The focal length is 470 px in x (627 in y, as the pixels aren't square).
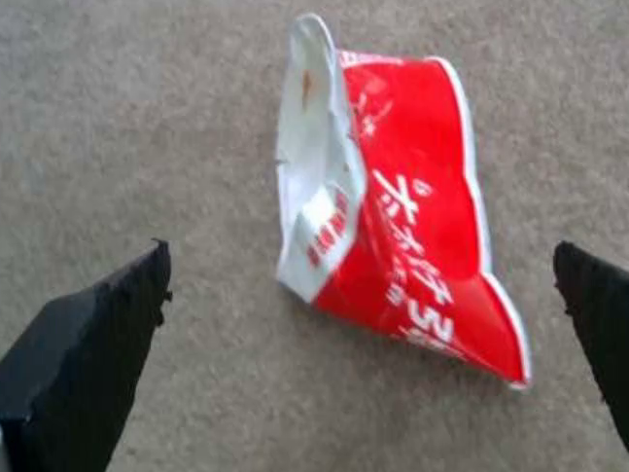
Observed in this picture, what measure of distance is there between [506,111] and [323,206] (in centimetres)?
16.0

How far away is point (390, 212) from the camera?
21.6 centimetres

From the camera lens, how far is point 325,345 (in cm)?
21.9

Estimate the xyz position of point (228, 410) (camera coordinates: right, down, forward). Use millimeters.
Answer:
(-37, 57, 205)

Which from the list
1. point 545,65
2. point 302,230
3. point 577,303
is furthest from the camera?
point 545,65

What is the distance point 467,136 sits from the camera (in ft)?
0.809

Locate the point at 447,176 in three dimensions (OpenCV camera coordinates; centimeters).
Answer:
(6.8, -2.2, 24.0)

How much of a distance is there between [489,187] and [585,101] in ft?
0.295

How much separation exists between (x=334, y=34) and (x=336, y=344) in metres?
0.178

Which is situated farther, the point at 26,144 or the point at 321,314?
the point at 26,144

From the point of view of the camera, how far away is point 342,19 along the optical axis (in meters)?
0.334

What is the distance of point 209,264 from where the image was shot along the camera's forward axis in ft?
0.791

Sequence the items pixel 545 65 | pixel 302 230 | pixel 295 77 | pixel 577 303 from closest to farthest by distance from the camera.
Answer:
pixel 577 303 → pixel 302 230 → pixel 295 77 → pixel 545 65

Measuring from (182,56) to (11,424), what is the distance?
27.3cm

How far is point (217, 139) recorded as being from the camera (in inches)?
11.09

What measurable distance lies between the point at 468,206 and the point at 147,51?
222mm

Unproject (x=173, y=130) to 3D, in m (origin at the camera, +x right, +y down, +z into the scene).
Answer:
(-0.084, -0.046, 0.286)

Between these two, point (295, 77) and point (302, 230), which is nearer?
point (302, 230)

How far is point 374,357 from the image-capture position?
215 mm

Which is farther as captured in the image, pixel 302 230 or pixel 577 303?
pixel 302 230

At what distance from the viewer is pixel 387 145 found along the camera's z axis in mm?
238

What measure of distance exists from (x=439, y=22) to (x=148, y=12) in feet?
0.672

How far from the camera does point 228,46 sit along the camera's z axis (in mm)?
322
